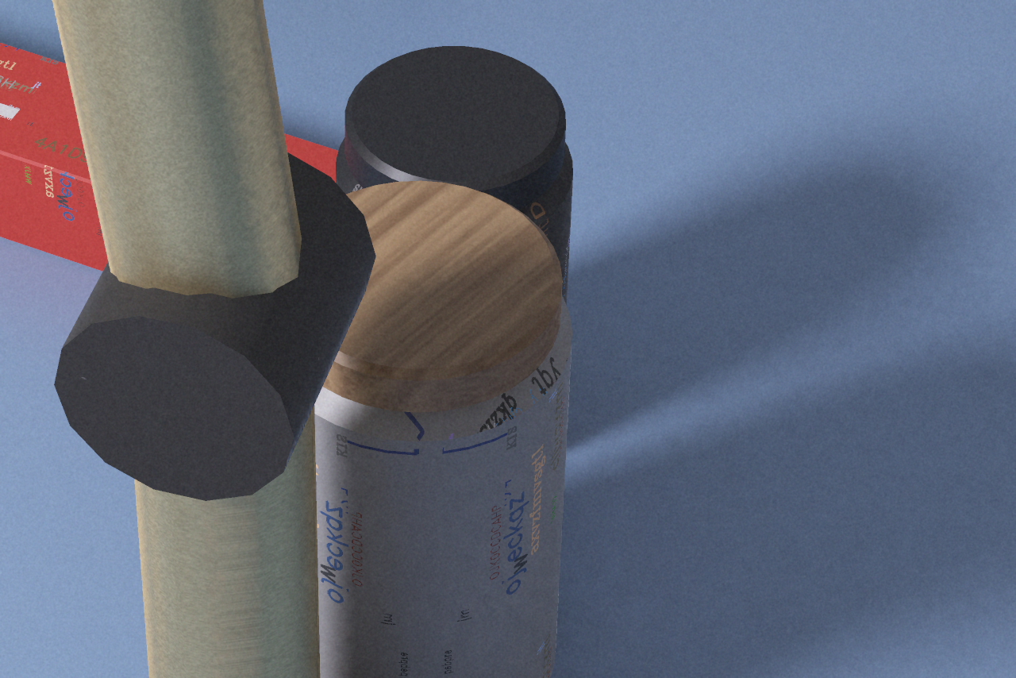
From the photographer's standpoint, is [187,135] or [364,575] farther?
[364,575]

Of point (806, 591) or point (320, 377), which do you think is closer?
point (320, 377)

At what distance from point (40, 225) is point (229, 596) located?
0.949 ft

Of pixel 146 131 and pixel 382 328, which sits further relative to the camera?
pixel 382 328

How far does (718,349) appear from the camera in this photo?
3.472 ft

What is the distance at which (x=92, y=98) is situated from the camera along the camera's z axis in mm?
715

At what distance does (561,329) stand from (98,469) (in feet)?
0.650

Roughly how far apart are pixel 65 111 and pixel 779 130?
0.232 metres

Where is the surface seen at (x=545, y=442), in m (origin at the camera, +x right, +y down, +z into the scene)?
(0.009, 0.026, 0.876)

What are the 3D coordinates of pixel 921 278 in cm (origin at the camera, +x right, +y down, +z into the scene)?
(12.9, -1.9, 108.3)

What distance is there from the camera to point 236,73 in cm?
71.2

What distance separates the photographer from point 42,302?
1.066 meters

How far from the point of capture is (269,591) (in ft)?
2.673

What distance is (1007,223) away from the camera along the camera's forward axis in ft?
3.615

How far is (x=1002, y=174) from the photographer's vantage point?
1.119 meters

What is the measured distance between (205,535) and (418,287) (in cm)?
9.7

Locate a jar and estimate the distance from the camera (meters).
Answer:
[444, 445], 0.852 meters

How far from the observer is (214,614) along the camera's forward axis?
2.678 feet
